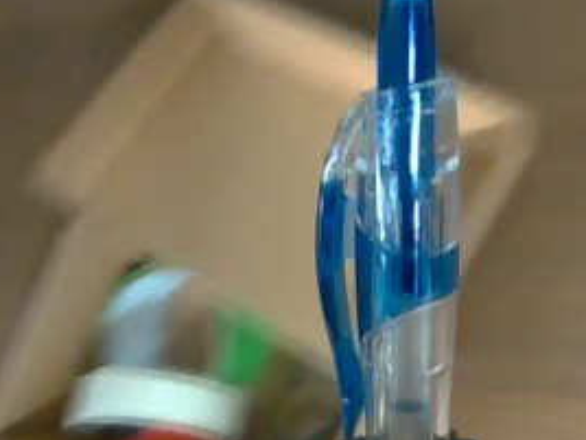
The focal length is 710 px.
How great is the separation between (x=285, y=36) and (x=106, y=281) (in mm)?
180

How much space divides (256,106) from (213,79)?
0.035 m

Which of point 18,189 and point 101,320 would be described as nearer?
point 101,320

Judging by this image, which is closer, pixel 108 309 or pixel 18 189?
pixel 108 309

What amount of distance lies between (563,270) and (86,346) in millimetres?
284

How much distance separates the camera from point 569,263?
1.240 feet

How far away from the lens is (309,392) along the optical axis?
42.5cm

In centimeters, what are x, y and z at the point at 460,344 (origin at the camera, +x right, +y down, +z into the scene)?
(9.7, 7.2, 40.2)

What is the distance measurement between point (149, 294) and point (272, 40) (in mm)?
177

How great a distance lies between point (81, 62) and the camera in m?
0.534

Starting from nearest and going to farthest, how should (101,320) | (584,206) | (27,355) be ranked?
(584,206) → (27,355) → (101,320)

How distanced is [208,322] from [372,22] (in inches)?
8.35

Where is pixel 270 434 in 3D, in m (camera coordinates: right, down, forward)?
(-0.012, 0.128, 0.434)

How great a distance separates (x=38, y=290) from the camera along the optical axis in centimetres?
53.5

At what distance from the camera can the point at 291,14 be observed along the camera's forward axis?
0.464m

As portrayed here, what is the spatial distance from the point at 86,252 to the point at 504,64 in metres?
0.258

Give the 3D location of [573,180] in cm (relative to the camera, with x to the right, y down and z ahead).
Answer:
(15.8, -2.2, 38.0)

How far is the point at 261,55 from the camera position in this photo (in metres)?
0.465

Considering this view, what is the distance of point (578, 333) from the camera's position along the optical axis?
0.374 meters

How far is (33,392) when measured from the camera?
1.421 ft

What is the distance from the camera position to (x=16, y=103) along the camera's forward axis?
1.827 feet

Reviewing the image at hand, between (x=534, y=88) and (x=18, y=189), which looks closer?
(x=534, y=88)

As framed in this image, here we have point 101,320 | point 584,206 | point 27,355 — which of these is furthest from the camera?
point 101,320
